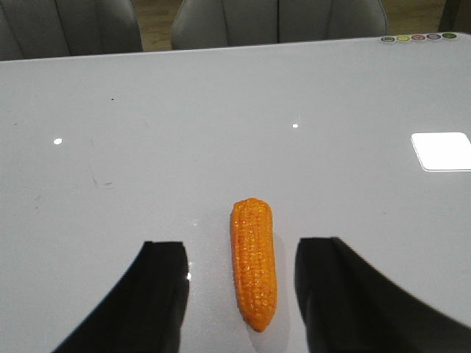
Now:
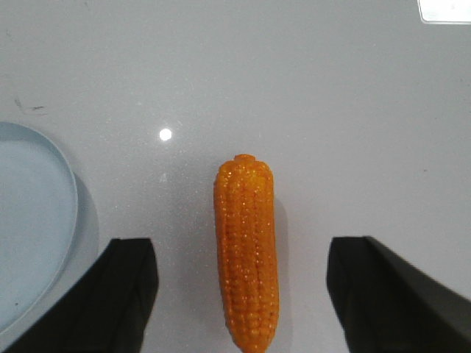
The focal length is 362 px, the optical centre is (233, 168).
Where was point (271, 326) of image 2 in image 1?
[270, 300]
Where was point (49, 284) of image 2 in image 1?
[109, 289]
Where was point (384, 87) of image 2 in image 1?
[351, 164]
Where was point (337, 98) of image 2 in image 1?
[318, 171]
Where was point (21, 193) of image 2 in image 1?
[94, 235]
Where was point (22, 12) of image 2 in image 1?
[105, 132]
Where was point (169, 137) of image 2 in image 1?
[200, 198]
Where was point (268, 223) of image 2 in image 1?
[267, 235]
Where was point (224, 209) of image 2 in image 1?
[236, 225]
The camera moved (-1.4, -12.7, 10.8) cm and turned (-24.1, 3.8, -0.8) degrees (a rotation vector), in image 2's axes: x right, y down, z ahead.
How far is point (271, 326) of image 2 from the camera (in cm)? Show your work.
In image 1: (270, 300)
Lens distortion: small
Without the rotation = (270, 300) rotated by (24.1, -3.8, 0.8) degrees = (243, 142)
Parallax in y = 142 - 326 = -184 px
Pixels from centre = 142 - 168 = -26 px
Depth = (focal length · move down - pixels from centre · move ahead) / parallax = (362 · (-12.7) - (-26) · 10.8) / (-184) = (-4597.4 - (-280.8)) / (-184) = -4316.6 / (-184) = 23.5 cm
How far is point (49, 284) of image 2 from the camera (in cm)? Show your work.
In image 1: (109, 289)
Lens distortion: small
Without the rotation = (109, 289) rotated by (24.1, -3.8, 0.8) degrees = (87, 131)
Parallax in y = 131 - 284 = -153 px
Pixels from centre = 131 - 168 = -37 px
Depth = (focal length · move down - pixels from centre · move ahead) / parallax = (362 · (-12.7) - (-37) · 10.8) / (-153) = (-4597.4 - (-399.6)) / (-153) = -4197.8 / (-153) = 27.4 cm
